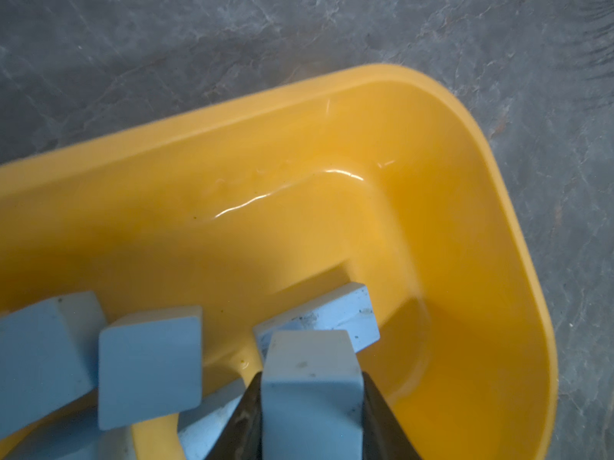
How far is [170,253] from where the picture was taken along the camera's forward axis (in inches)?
4.55

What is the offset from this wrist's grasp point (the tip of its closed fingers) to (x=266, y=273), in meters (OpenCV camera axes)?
(-0.022, -0.030, 0.036)

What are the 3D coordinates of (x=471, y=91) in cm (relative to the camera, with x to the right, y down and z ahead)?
(13.2, -10.4, 20.4)

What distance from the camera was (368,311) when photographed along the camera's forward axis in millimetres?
133

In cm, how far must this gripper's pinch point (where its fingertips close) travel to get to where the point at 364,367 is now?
6.5

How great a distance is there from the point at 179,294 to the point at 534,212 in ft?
0.919

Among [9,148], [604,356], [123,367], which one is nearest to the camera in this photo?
[123,367]

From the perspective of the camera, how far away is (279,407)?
2.86 inches

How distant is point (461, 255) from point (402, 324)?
0.054 m

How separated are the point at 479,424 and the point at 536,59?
29.7cm

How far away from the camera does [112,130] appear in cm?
11.6

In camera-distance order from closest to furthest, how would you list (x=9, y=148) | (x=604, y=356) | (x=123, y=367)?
(x=123, y=367) → (x=9, y=148) → (x=604, y=356)

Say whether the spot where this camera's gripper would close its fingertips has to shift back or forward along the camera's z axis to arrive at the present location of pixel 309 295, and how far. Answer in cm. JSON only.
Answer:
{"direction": "forward", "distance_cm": 4.4}

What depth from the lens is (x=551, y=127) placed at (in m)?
0.240

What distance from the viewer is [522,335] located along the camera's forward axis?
0.382 ft

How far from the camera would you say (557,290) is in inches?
8.87

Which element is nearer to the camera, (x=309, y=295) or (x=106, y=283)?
(x=106, y=283)

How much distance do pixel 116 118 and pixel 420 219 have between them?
0.516 ft

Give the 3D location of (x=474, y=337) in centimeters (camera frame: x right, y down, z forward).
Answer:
(9.0, 5.4, 13.6)

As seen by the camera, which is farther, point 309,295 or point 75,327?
point 309,295

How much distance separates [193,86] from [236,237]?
74 millimetres

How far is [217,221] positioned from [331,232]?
0.200 ft

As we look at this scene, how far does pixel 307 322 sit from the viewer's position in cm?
12.1

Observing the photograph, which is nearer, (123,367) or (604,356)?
(123,367)

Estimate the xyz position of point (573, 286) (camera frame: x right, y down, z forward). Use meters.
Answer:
(0.248, 0.049, 0.234)

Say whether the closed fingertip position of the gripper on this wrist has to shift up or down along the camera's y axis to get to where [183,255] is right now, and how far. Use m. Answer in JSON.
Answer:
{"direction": "up", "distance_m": 0.040}

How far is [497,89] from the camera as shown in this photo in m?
0.216
